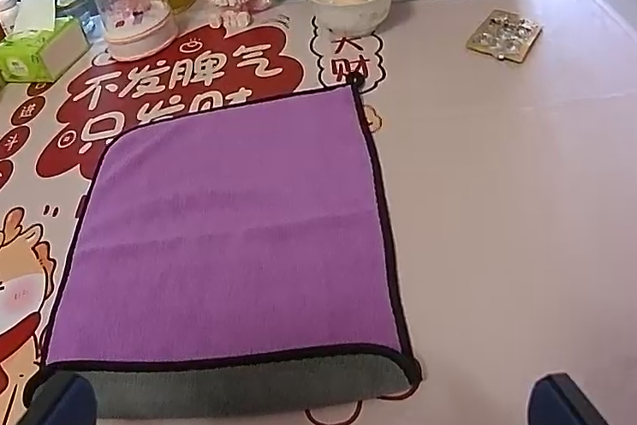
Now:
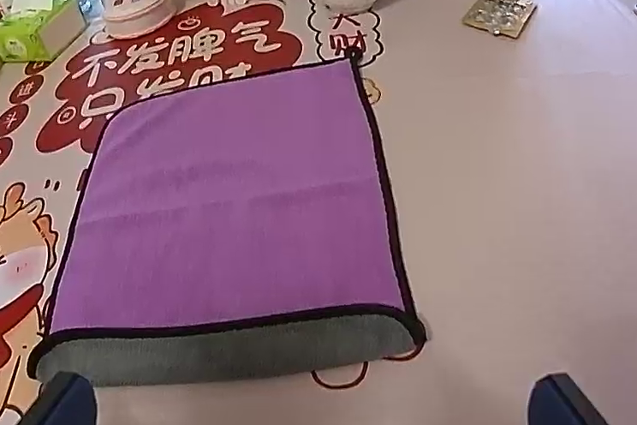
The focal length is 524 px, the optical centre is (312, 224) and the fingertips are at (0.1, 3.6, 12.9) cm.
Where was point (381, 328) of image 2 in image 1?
[375, 368]
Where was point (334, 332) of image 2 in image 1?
[328, 370]
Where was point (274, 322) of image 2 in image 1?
[267, 360]
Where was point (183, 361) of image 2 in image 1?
[176, 396]
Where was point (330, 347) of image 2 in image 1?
[323, 385]
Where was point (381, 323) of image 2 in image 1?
[375, 363]
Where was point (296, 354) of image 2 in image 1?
[290, 391]
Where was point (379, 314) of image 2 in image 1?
[373, 354]
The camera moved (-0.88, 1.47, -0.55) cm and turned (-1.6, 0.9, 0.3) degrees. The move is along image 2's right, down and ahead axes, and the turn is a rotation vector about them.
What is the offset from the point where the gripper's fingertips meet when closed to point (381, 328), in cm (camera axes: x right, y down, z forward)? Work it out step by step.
In image 1: (375, 368)
Lens distortion: small
With the camera's turn undone = (375, 368) rotated by (1.6, -0.9, -0.3) degrees = (367, 352)
Shift in y = 352 - 328 = 24 px
Pixels from centre = 352 - 224 = 128 px
Depth = (focal length * move down - pixels from centre * move ahead) / shift = (524 * 1.47 - 128 * (-0.55)) / 24 = (770.28 - (-70.4)) / 24 = 840.68 / 24 = 35.0 cm
Right of the camera ≈ 4.8 cm
Down from the camera ≈ 7.1 cm
From the fingertips = (right, down, depth) - fingertips = (4.8, 7.1, 35.0) - (0.1, 3.6, 12.9) = (4.7, 3.5, 22.1) cm
If I closed now, would that point be between the fingertips? no
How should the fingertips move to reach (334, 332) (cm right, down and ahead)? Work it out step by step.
In image 1: (328, 370)
Lens distortion: too large to triangulate
Depth by eye ≈ 35.0 cm
Right of the camera = (x - centre x) * depth / focal length = (334 - 312) * 35.0 / 524 = 1.5 cm
Down from the camera = (y - centre y) * depth / focal length = (332 - 224) * 35.0 / 524 = 7.2 cm
From the fingertips = (right, down, depth) - fingertips = (1.5, 7.2, 35.0) - (0.1, 3.6, 12.9) = (1.4, 3.6, 22.1) cm
If I closed now, would that point be between the fingertips? no
